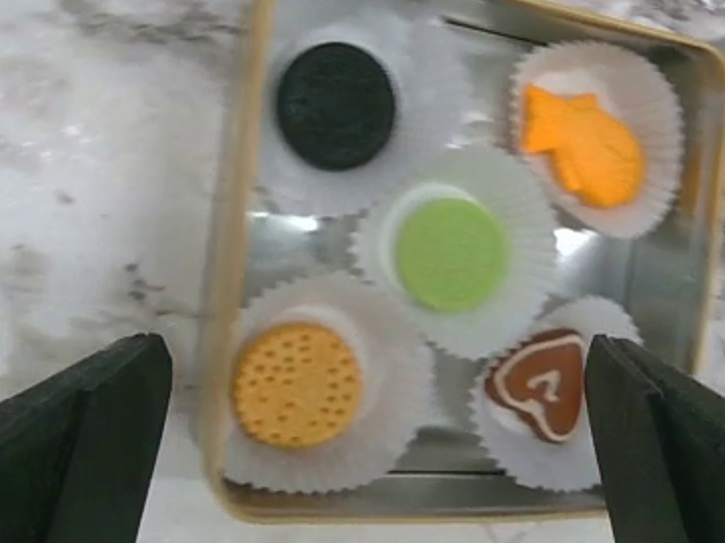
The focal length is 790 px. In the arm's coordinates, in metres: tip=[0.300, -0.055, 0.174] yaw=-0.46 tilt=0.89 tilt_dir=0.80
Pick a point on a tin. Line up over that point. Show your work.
Tin: at (229, 267)
Spot straight below the gripper: (244, 289)
Gap right in the image ≈ -0.012 m
Gap up in the image ≈ 0.011 m
Image right, in the arm's axes = (cos(yaw), sin(yaw)) = (cos(-0.46), sin(-0.46)) = (0.896, -0.444)
Image up, in the arm's axes = (-sin(yaw), cos(yaw)) = (0.444, 0.896)
Move = gap right × image right + gap up × image up = -0.012 × (0.896, -0.444) + 0.011 × (0.444, 0.896) = (-0.006, 0.015) m
Goal = tip + move = (0.300, -0.055) + (-0.006, 0.015) = (0.294, -0.040) m
Length of the move = √((-0.006)² + 0.015²) = 0.016 m
Lined up before moving (within 0.02 m)? 0.016 < 0.02, so yes
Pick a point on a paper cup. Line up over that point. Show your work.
Paper cup: at (403, 197)
Spot straight below the gripper: (244, 289)
Gap right in the image ≈ 0.061 m
Gap up in the image ≈ 0.035 m
Image right, in the arm's axes = (cos(yaw), sin(yaw)) = (cos(-0.46), sin(-0.46)) = (0.896, -0.444)
Image up, in the arm's axes = (-sin(yaw), cos(yaw)) = (0.444, 0.896)
Move = gap right × image right + gap up × image up = 0.061 × (0.896, -0.444) + 0.035 × (0.444, 0.896) = (0.070, 0.004) m
Goal = tip + move = (0.300, -0.055) + (0.070, 0.004) = (0.370, -0.051) m
Length of the move = √(0.070² + 0.004²) = 0.070 m
Lined up before moving (within 0.02 m)? 0.070 ≥ 0.02, so no
